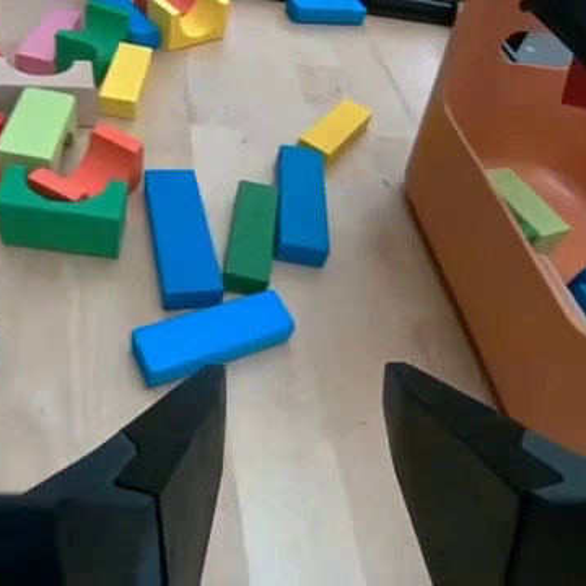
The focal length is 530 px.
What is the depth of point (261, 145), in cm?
35.6
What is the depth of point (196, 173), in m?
0.326
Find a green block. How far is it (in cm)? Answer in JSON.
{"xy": [529, 207], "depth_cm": 32.2}
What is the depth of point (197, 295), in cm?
25.4
